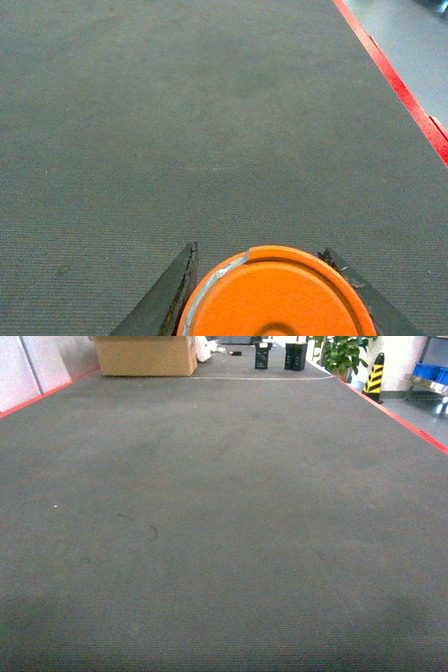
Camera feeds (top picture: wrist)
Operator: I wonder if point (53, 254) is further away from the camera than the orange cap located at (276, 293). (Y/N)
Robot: Y
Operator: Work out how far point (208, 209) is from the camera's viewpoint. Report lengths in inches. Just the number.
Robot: 10.6
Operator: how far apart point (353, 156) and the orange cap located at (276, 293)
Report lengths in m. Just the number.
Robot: 0.291
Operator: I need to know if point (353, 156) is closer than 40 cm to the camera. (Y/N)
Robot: Y
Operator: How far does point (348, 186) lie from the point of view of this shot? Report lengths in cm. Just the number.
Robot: 29.3
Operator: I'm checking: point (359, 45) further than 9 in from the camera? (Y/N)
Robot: Y
